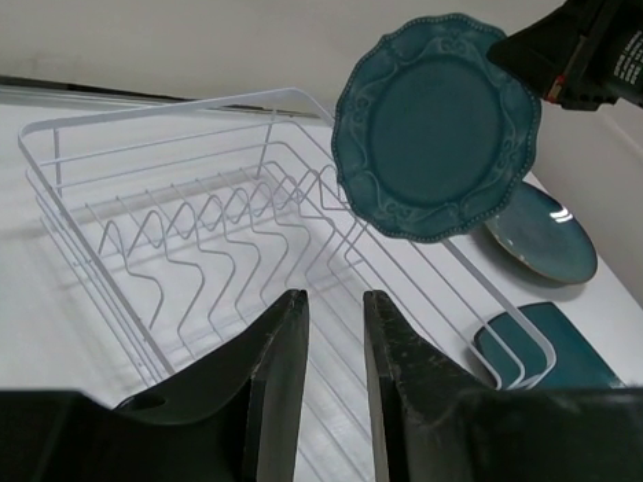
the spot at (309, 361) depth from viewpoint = 515 mm
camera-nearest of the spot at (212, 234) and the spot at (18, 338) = the spot at (18, 338)
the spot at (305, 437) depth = 462 mm
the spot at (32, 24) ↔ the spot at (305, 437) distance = 511 mm
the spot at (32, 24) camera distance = 586 mm
